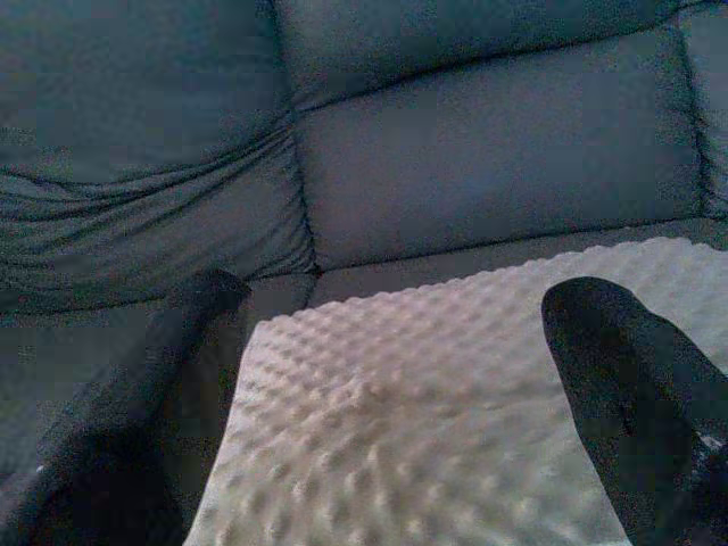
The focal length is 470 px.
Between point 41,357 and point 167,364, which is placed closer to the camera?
point 167,364

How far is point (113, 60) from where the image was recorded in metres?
0.57

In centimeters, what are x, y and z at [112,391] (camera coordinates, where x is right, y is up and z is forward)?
(-3.4, -1.6, 6.0)

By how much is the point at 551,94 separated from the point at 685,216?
0.23 m

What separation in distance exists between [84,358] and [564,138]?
2.070ft

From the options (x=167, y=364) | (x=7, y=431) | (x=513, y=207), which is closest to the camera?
(x=167, y=364)

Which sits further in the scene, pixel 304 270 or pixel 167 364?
pixel 304 270

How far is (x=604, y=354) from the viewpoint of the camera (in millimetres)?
77

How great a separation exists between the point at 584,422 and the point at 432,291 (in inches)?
11.67

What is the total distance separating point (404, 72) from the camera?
2.001 ft

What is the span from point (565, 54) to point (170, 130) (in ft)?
1.69

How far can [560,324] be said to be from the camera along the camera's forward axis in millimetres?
95

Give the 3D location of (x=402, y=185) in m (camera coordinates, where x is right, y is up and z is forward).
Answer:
(0.042, 0.113, 0.604)

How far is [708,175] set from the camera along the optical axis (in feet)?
1.88

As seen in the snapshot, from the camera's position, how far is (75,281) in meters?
0.64

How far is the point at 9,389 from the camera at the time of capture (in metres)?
0.50

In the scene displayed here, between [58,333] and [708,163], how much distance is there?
2.781 feet

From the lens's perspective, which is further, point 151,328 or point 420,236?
point 420,236

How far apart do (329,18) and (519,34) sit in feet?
0.78

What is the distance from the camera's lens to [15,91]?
578mm

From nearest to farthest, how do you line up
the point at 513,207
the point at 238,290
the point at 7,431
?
the point at 238,290, the point at 7,431, the point at 513,207

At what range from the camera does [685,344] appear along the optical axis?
0.228 feet

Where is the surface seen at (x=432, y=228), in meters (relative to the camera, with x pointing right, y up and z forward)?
(0.081, 0.058, 0.602)
